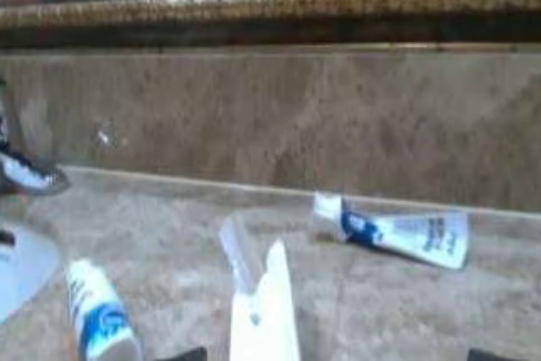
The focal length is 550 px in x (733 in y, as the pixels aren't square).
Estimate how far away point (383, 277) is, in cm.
47.3
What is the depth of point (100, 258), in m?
0.548
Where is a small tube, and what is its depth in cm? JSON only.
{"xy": [103, 324], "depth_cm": 37.3}
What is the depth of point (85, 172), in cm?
73.4
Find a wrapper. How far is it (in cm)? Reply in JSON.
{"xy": [263, 336], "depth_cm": 36.7}
